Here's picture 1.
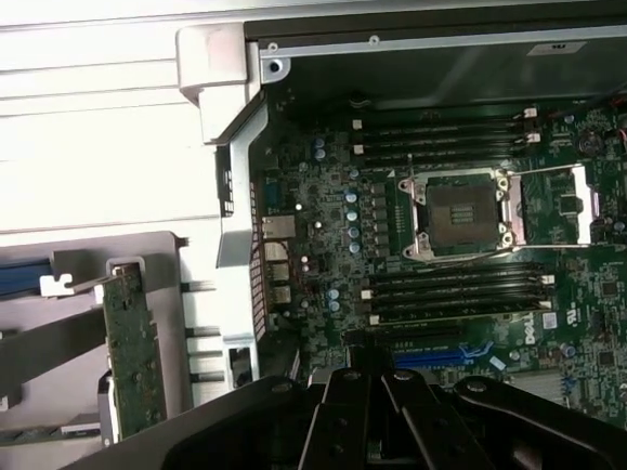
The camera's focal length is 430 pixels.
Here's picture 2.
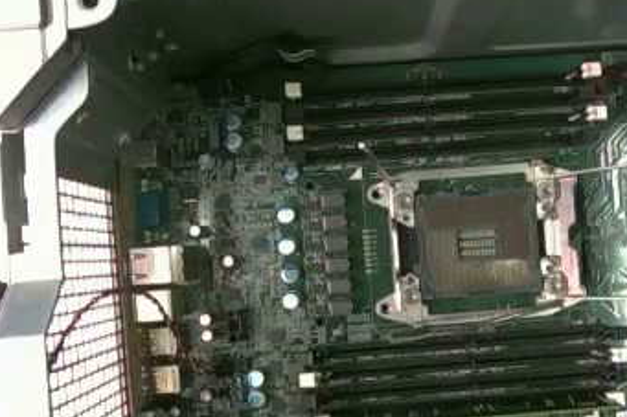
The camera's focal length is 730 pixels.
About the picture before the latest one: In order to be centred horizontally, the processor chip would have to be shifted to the left.
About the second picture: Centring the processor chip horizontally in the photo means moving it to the left.
